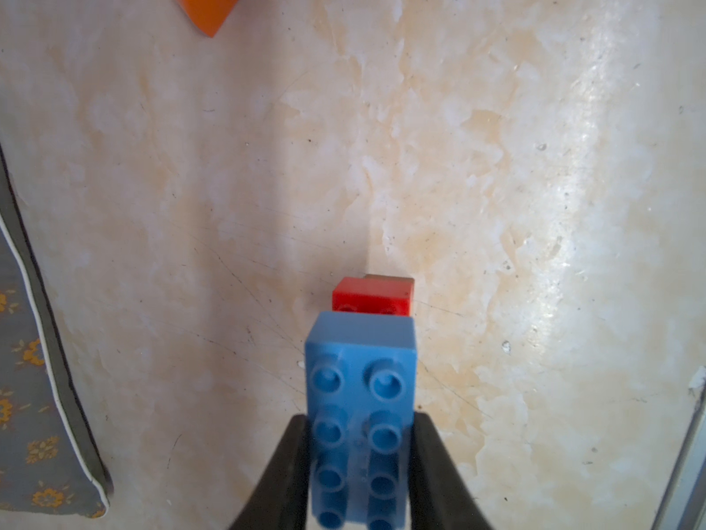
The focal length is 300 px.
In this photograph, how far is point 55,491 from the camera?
27.2cm

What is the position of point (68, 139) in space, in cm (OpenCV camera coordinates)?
(-21.3, -8.8, 22.6)

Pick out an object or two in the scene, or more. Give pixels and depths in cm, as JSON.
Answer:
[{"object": "blue studded brick", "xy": [361, 368], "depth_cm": 8.1}]

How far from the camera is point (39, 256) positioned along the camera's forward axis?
261 millimetres

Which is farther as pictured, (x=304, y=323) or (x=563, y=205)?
(x=304, y=323)

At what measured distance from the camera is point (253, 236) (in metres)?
0.209

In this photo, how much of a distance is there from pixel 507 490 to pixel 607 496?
2.41 inches

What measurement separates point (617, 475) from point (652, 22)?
24.2cm

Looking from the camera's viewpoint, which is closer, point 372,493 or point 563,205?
point 372,493

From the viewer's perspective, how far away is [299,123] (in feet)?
0.603

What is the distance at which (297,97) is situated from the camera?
181 mm

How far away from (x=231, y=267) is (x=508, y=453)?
0.230 metres

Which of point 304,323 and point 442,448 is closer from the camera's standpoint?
point 442,448

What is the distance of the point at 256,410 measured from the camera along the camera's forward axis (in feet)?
0.809

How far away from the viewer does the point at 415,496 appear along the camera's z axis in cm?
8.0

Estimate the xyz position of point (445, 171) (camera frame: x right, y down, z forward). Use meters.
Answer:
(0.054, -0.051, 0.171)

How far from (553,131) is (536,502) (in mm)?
231

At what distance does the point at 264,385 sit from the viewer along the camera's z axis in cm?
23.9
